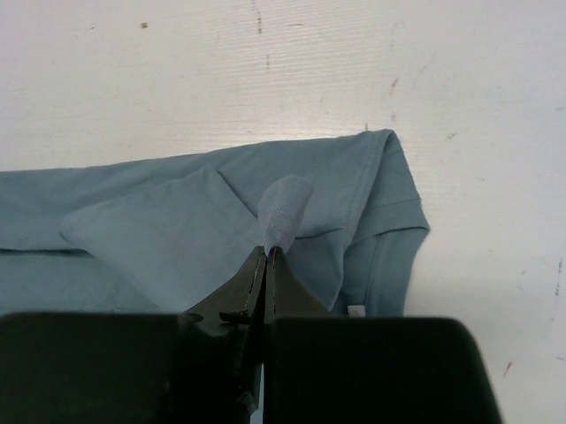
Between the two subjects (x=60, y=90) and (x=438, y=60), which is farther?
(x=60, y=90)

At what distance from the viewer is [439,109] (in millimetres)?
263

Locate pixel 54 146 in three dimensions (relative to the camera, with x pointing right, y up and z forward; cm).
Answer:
(-22.2, 6.9, 33.2)

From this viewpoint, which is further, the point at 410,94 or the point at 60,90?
the point at 60,90

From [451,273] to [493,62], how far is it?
0.530ft

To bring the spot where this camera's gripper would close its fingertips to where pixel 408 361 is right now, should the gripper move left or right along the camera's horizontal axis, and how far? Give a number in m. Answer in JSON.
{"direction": "right", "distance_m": 0.018}

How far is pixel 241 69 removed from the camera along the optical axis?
29.7 centimetres

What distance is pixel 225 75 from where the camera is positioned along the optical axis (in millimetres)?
299

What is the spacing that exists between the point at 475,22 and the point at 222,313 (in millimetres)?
296

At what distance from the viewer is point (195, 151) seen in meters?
0.30

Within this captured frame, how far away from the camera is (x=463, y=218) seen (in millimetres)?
257

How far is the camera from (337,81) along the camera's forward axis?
280 mm

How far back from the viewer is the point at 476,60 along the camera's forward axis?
25.9 centimetres

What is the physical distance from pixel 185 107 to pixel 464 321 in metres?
0.29

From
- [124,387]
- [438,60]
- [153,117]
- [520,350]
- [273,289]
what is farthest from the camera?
[153,117]

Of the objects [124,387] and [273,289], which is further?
[273,289]

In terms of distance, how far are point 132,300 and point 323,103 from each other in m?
0.23

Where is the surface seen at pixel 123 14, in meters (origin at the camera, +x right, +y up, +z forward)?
(-0.151, 0.192, 0.323)

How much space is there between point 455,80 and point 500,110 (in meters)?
0.04

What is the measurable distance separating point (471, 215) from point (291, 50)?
0.20 metres

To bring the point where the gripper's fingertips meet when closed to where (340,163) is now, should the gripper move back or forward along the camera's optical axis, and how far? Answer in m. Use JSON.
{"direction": "forward", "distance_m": 0.120}

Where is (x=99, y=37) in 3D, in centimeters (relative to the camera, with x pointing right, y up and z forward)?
(-17.6, 17.2, 32.8)

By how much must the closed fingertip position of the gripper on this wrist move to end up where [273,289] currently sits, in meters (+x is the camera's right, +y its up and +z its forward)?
(0.004, -0.003, -0.054)

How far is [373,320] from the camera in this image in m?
0.03

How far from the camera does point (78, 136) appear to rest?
32.7 cm

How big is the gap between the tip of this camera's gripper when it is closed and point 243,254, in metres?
0.13

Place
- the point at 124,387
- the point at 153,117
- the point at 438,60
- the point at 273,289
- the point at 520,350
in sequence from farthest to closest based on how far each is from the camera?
the point at 153,117 → the point at 438,60 → the point at 520,350 → the point at 273,289 → the point at 124,387
